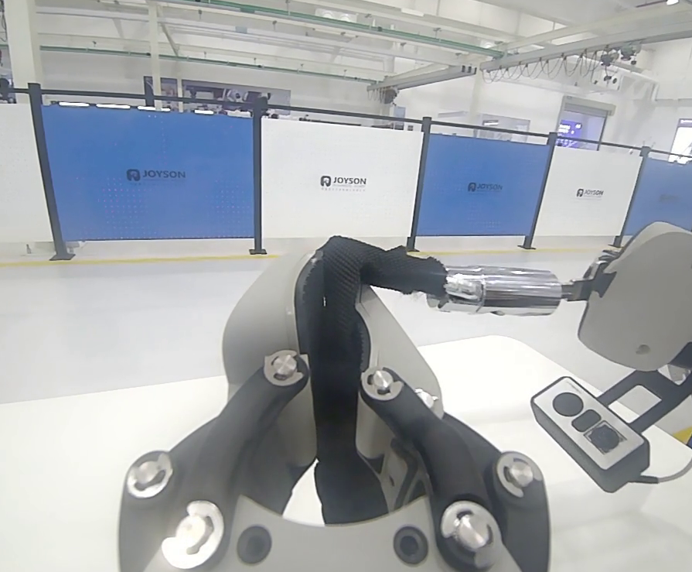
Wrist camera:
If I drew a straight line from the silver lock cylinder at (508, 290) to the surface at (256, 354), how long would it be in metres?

0.10 m

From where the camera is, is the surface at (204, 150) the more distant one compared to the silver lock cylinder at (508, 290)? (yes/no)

yes

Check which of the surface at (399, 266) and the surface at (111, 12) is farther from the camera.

the surface at (111, 12)

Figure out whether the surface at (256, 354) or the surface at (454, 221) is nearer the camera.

the surface at (256, 354)

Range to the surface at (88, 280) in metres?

2.43 m

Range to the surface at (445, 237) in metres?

3.69 m

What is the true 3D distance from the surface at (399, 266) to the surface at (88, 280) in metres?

2.90 m

